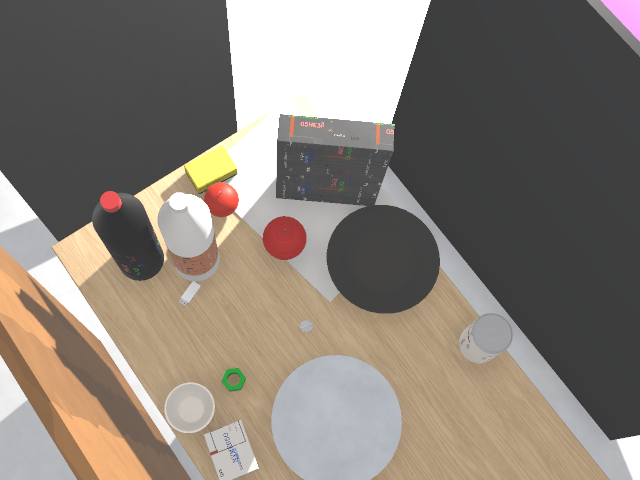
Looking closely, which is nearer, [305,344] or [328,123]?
[328,123]

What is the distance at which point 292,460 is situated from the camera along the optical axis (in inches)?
54.53

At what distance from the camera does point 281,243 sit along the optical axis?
1.45 metres

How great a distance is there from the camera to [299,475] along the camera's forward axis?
1.37 m

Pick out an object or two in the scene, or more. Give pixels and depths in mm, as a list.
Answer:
- box (231, 451): 1370 mm
- plate (336, 420): 1425 mm

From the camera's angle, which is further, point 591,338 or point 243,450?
point 591,338

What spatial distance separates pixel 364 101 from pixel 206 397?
4.526 feet

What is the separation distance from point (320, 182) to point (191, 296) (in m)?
0.33

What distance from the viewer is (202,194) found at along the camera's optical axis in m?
1.55

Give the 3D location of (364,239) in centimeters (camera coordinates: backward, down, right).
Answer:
(-153.8, -0.1, 8.8)

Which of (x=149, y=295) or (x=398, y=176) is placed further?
(x=398, y=176)

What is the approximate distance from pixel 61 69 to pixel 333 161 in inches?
24.59

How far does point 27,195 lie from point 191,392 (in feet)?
2.58

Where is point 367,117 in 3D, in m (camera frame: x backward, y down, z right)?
(-2.508, -0.396, 0.153)

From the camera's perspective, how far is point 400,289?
4.948ft

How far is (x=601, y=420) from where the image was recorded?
2196 millimetres

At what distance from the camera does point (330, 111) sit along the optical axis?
2.51m

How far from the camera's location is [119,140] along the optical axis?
77.35 inches
